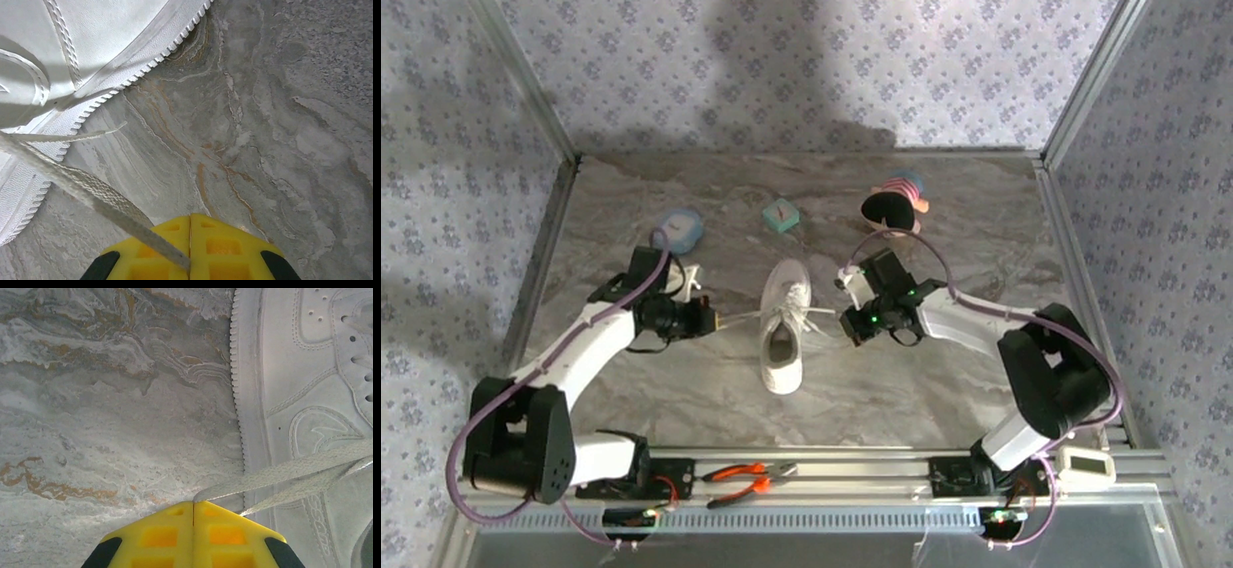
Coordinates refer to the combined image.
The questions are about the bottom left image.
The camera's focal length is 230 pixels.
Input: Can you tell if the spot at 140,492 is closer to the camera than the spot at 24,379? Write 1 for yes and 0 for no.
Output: 0
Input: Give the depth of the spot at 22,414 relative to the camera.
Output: I'd estimate 0.120 metres.
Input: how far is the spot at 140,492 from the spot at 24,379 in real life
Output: approx 0.095 metres
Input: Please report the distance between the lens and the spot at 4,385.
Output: That's 0.116 metres.
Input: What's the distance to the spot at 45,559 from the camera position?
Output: Maybe 0.134 metres.
